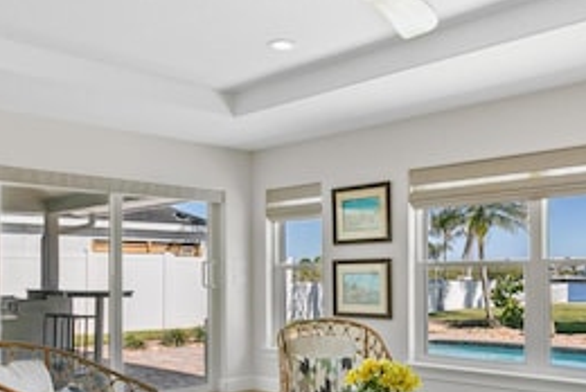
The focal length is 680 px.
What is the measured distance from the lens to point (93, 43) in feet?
15.3

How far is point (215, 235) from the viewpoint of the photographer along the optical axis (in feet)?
22.5

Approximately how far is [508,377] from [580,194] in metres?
1.42

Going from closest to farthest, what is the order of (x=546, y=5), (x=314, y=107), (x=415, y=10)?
(x=415, y=10), (x=546, y=5), (x=314, y=107)

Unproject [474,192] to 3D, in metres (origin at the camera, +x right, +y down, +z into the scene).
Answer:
(1.41, -0.01, 5.18)

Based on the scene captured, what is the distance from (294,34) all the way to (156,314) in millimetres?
3183

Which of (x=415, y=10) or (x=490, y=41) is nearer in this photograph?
(x=415, y=10)

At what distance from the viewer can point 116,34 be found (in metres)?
4.49

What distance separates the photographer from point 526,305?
16.0 feet

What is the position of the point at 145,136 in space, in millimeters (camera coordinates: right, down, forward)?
(-1284, -495, 6333)

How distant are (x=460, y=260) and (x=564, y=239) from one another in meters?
0.89

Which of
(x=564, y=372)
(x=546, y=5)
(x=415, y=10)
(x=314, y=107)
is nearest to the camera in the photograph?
(x=415, y=10)

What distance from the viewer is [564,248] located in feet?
15.6

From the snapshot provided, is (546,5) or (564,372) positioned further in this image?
(564,372)

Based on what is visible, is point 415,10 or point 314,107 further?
point 314,107

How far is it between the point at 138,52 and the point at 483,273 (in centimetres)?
299

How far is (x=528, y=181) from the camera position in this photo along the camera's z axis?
15.9 feet

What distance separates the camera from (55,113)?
18.3ft

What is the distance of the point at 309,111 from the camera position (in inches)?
218

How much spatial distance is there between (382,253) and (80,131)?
2701 millimetres

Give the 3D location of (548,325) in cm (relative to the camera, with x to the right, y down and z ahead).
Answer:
(188, 95, 475)

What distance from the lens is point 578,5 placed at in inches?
141

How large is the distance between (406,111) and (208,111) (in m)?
1.58
